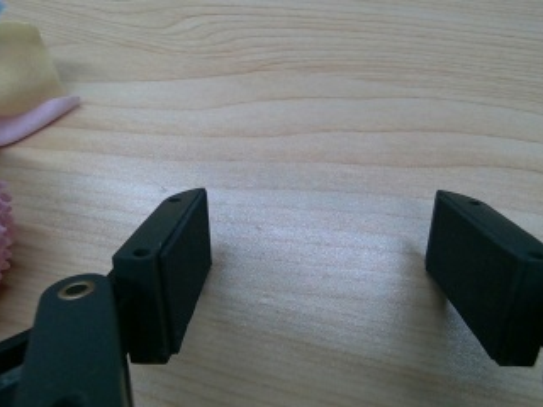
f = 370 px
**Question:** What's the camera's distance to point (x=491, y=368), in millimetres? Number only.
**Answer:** 89

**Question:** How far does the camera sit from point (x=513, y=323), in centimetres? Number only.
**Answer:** 6.2

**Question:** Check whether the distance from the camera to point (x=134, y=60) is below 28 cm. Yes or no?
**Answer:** Yes.

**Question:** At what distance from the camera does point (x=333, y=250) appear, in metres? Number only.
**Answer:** 0.106

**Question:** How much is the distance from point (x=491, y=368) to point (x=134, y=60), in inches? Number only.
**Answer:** 6.2

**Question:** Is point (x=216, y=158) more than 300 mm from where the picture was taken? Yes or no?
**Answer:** No.

